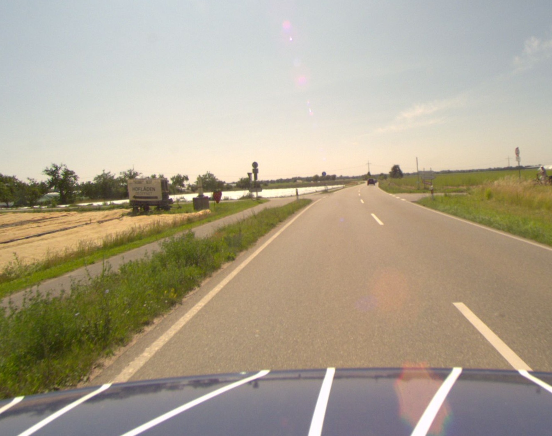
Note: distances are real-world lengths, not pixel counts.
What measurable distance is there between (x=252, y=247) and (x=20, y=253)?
13.8 metres

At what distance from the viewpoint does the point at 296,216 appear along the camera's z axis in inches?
670

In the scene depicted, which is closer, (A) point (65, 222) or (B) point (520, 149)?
(B) point (520, 149)

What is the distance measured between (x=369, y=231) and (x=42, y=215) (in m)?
40.7

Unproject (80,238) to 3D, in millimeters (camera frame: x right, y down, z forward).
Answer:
(-10242, 990, 22389)

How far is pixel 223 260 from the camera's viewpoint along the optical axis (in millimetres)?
7938

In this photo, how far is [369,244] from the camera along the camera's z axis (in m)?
9.19

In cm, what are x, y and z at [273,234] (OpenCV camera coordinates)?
(8, 49, 1174)

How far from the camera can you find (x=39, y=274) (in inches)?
441

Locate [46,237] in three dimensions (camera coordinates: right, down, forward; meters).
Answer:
(-12.70, 0.96, 23.91)

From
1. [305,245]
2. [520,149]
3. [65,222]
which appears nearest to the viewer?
[305,245]

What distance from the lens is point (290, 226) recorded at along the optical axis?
1346cm

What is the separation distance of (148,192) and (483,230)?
2987 cm

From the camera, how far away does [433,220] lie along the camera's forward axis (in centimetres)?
1333

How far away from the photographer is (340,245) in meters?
9.22

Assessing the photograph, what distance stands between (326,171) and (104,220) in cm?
2620

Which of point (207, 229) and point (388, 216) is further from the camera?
point (207, 229)

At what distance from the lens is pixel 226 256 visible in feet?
27.6

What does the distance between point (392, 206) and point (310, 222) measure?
25.8 ft

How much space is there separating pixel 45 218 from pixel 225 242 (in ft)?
120

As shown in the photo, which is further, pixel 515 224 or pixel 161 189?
pixel 161 189

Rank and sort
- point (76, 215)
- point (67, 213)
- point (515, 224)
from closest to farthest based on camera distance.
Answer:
point (515, 224) < point (76, 215) < point (67, 213)

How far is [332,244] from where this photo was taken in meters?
9.44
